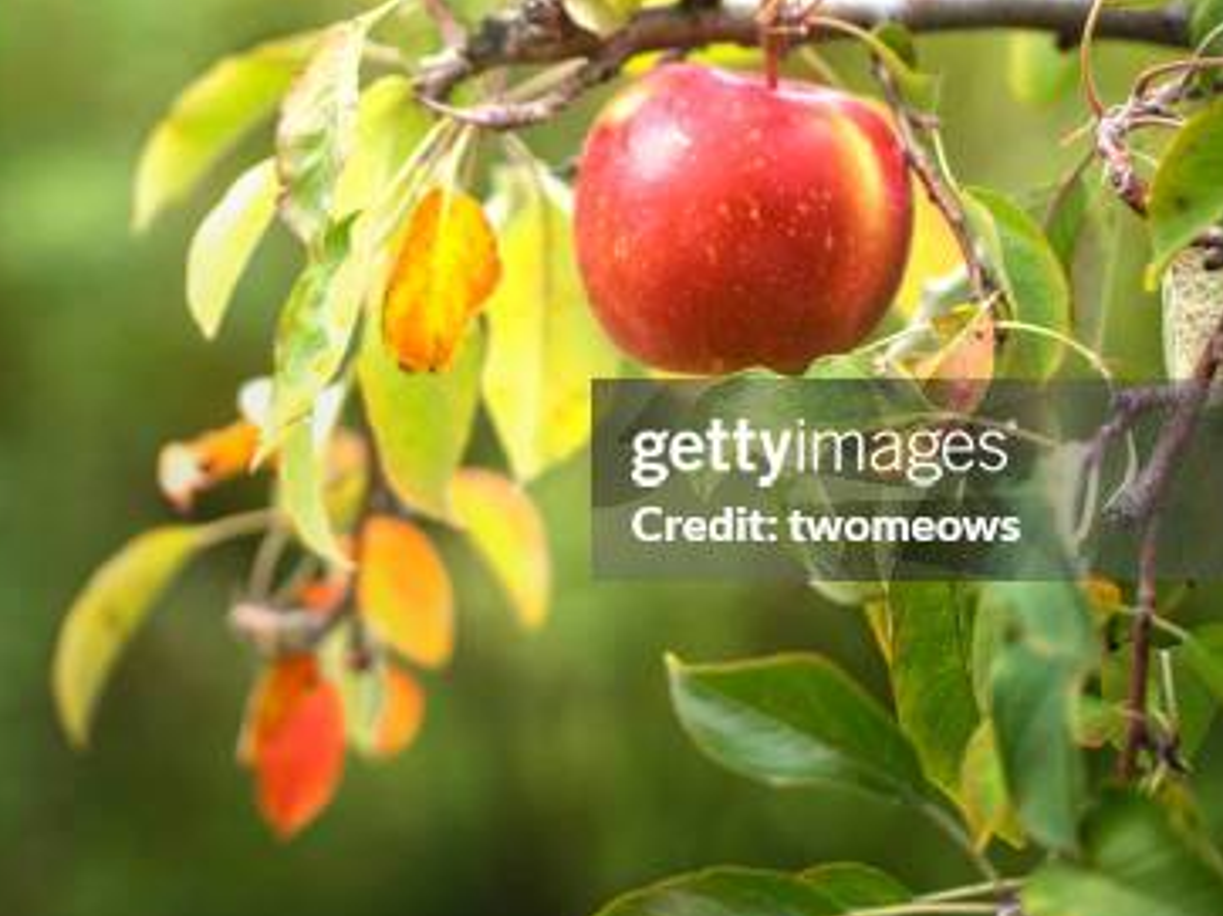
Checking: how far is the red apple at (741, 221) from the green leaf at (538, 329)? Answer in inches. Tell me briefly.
From the red apple at (741, 221) to the green leaf at (538, 329) it is 4.2 in.
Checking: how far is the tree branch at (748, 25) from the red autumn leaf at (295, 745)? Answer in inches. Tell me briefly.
From the tree branch at (748, 25) to the red autumn leaf at (295, 745) it is 10.5 in.
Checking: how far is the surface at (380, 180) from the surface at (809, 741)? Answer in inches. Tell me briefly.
From the surface at (380, 180) to the surface at (809, 741) it is 6.3 in.
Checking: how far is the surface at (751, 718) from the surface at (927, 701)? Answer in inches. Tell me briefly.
From the surface at (751, 718) to the surface at (927, 701) it is 1.3 in.
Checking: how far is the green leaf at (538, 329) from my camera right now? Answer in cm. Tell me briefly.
The green leaf at (538, 329) sits 79.5 cm from the camera.
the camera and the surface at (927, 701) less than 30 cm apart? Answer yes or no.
no
